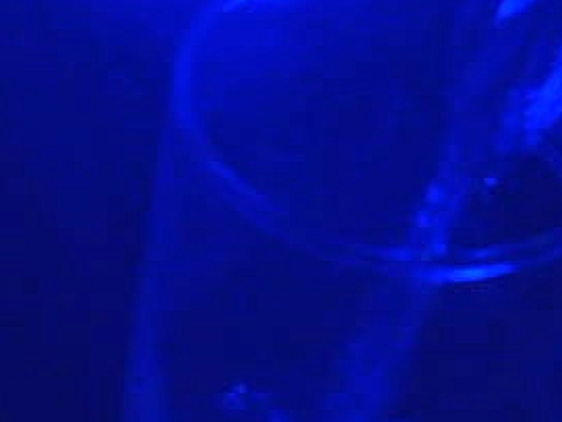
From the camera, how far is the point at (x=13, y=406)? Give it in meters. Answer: 0.325 meters.
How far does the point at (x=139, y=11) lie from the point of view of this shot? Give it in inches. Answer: 17.8 inches.
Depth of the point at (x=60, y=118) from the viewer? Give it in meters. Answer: 0.406 meters.
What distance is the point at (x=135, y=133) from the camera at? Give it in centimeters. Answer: 40.3 centimeters.
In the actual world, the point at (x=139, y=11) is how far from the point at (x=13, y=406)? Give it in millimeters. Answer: 208 millimeters.
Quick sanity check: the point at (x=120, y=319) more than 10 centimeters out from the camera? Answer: Yes.
